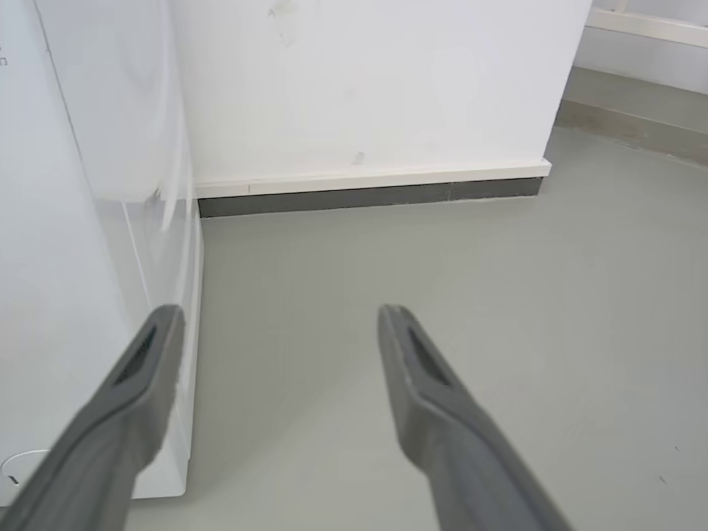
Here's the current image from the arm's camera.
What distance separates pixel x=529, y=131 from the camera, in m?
0.973 m
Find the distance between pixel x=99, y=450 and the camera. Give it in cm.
6.7 cm
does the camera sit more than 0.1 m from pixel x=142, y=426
No
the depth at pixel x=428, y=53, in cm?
84.9 cm
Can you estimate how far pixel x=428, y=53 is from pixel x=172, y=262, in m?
0.574 m
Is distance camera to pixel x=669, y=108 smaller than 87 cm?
No
